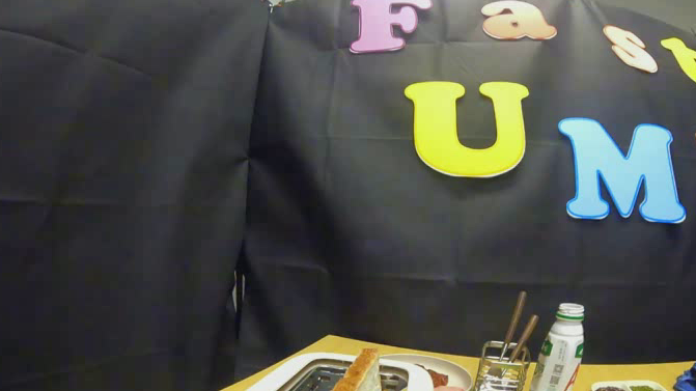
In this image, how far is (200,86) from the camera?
81.9 cm

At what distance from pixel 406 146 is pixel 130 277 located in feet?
2.416

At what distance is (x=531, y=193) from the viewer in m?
0.725

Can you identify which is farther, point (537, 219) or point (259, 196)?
point (259, 196)

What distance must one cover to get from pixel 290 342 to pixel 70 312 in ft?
1.963

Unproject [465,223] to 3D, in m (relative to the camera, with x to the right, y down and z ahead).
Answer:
(0.272, 0.067, 0.756)

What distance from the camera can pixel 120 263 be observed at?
0.593 meters

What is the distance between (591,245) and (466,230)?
321 millimetres

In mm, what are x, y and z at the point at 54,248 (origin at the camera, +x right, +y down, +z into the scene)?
(-564, 76, 465)

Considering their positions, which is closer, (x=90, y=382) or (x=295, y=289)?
(x=90, y=382)

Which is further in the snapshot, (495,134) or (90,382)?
(495,134)

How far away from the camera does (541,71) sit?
2.547 ft

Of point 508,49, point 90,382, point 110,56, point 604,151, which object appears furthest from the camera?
point 508,49

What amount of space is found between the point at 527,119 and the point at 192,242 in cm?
90.8

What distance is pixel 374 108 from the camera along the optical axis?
898mm

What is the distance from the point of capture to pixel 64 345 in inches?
17.13

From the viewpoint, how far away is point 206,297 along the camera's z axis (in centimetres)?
78.8

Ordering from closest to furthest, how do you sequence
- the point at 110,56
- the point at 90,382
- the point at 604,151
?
the point at 90,382
the point at 110,56
the point at 604,151

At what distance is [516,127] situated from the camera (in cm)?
77.1

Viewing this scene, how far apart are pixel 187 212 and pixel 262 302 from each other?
369 mm

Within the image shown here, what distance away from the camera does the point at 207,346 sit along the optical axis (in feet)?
2.500

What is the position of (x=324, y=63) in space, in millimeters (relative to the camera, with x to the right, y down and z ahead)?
(-71, -476, 985)

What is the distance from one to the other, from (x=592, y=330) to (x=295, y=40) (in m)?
1.295
